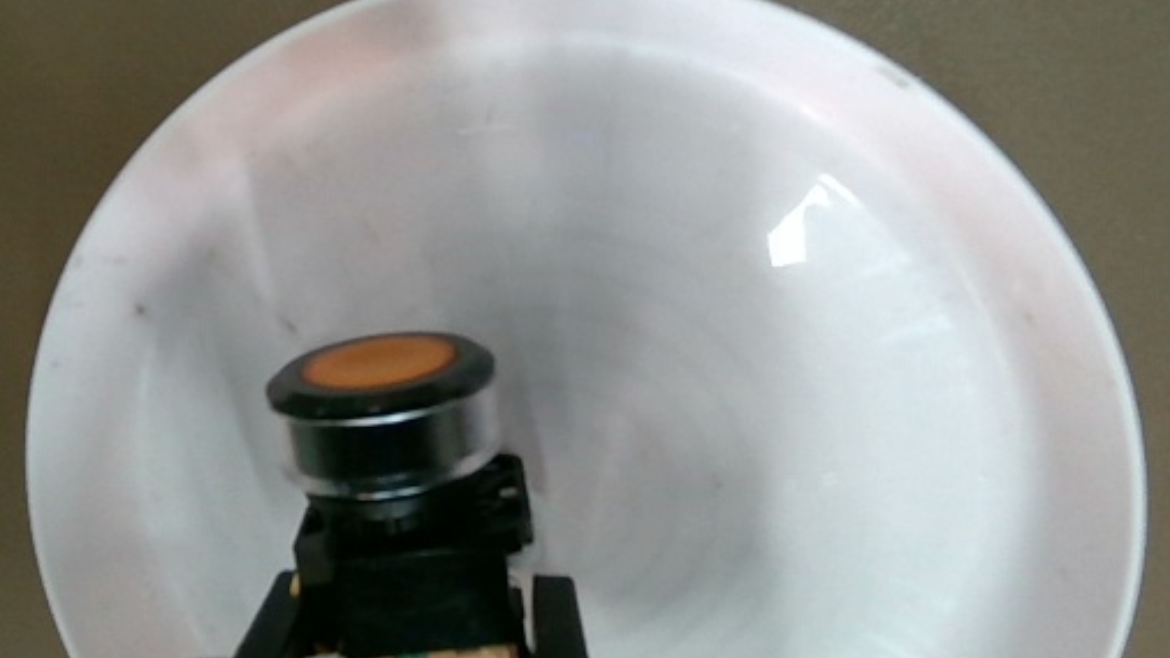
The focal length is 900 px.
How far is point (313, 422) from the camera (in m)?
0.124
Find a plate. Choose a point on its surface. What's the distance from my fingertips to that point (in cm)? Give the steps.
Where the fingertips would meet: pixel (431, 629), depth ≈ 16.4 cm
Plate: pixel (816, 397), depth ≈ 15.3 cm
Forward = object depth - fingertip depth = 15.3 - 16.4 = -1.1 cm
Right of the fingertips ≈ 6.7 cm
Down from the fingertips ≈ -4.4 cm
Straight-line distance = √(forward² + right² + down²) = √((-1.1)² + 6.7² + (-4.4)²) = 8.1 cm
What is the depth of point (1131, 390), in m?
0.149
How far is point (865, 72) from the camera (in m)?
0.137
